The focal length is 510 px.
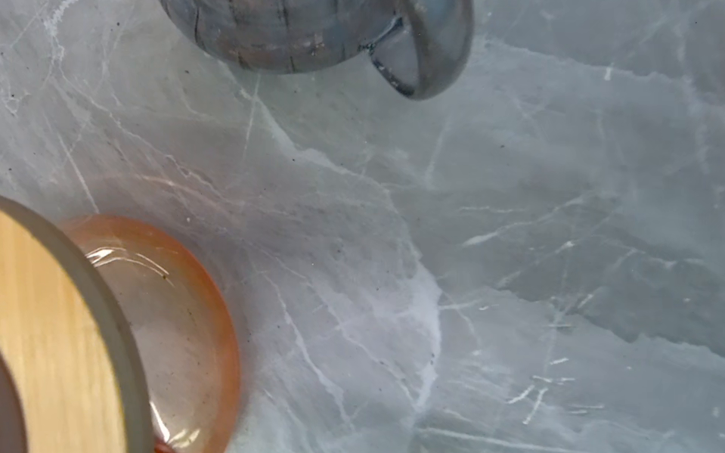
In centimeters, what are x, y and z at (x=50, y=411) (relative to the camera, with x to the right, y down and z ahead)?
(-5.6, 3.2, 8.3)

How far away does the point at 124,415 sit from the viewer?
3.31 inches

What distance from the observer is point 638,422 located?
0.616 feet

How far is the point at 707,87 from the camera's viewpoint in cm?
19.4

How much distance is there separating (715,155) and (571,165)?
1.70 inches

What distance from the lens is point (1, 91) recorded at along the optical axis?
0.19 metres

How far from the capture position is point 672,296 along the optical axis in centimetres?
19.0

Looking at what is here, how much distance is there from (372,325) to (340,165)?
55 millimetres

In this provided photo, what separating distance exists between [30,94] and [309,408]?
0.529 ft

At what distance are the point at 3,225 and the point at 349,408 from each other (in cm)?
13.2

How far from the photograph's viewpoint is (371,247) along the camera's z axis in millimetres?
188

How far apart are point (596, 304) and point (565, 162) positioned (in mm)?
45

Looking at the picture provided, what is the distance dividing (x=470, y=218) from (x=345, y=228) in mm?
43

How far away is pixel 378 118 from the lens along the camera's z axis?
190 millimetres

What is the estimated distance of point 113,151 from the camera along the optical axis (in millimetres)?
186

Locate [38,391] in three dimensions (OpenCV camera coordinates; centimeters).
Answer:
(-5.9, 2.8, 8.3)

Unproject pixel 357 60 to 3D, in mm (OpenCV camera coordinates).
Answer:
(-3, -57, 191)

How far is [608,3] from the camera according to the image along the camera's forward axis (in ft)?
0.64
